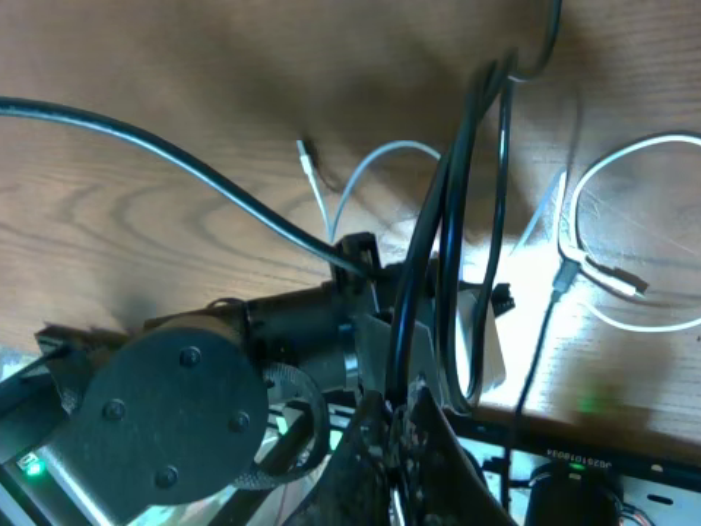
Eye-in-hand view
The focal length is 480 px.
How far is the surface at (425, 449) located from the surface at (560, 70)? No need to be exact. 27 centimetres
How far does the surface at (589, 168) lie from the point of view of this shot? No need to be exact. 28 centimetres
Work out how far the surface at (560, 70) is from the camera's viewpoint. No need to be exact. 27 centimetres
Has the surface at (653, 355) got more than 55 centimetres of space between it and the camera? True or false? false
